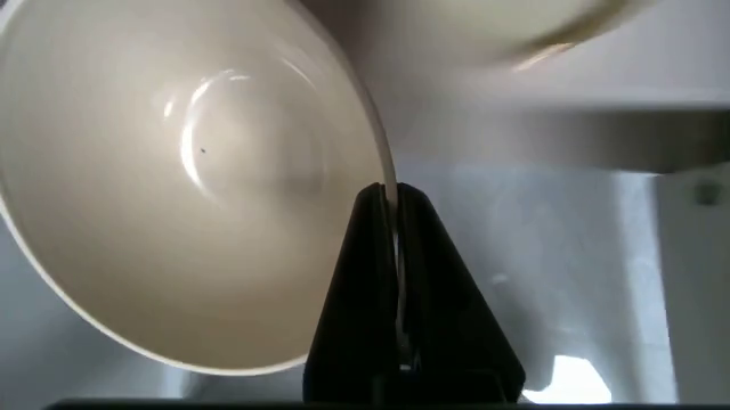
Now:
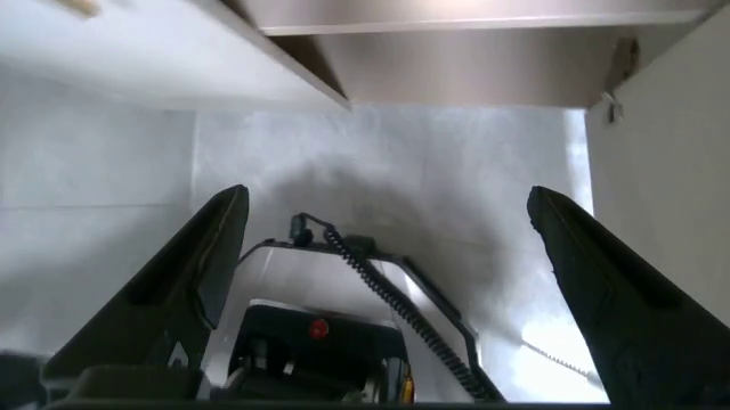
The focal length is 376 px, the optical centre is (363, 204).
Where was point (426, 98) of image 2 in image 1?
[458, 157]
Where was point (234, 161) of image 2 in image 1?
hidden
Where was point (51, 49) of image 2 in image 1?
out of view
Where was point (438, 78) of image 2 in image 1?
[474, 133]
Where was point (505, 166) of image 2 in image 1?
[548, 234]
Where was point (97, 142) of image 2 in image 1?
hidden
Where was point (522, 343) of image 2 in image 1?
out of view
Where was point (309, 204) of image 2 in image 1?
hidden
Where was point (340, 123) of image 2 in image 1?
hidden
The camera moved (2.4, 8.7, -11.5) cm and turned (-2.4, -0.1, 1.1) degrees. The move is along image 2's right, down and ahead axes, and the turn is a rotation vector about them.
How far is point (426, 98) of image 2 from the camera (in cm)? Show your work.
In image 1: (458, 157)
Lens distortion: small
Corrected for the turn = (458, 157) rotated by (2.4, 0.1, -1.1) degrees = (458, 139)
Parallax in y = 139 - 98 = 41 px
Pixels from centre = 139 - 204 = -65 px
Depth = (focal length · move down - pixels from centre · move ahead) / parallax = (376 · 8.7 - (-65) · (-11.5)) / 41 = (3271.2 - 747.5) / 41 = 2523.7 / 41 = 61.6 cm
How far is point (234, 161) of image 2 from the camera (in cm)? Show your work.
In image 1: hidden, so can't triangulate
Depth by eye ≈ 87.3 cm
